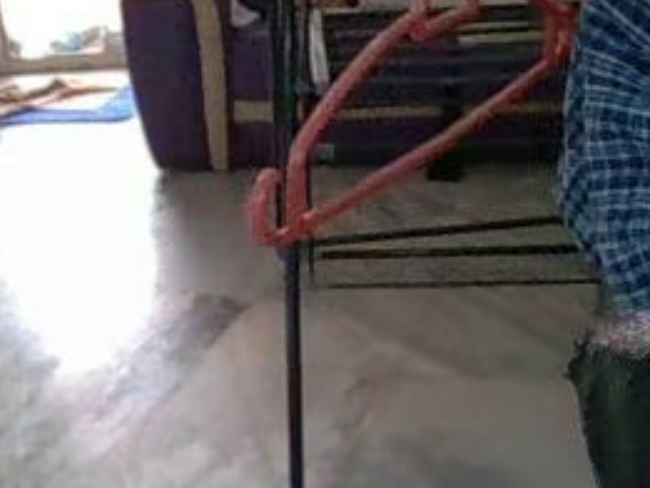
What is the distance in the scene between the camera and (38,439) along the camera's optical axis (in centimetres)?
134.5

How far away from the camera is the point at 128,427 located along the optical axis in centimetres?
137.8

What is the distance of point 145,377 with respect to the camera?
4.889ft

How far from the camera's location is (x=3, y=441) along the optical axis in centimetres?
133.9

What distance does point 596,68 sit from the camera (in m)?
0.71

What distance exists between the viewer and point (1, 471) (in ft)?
4.20

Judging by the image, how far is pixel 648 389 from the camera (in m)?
0.09

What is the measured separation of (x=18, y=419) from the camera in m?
1.39

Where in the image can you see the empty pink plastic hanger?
(379, 65)

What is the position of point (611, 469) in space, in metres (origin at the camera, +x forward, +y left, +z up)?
(0.103, -0.028, -0.022)
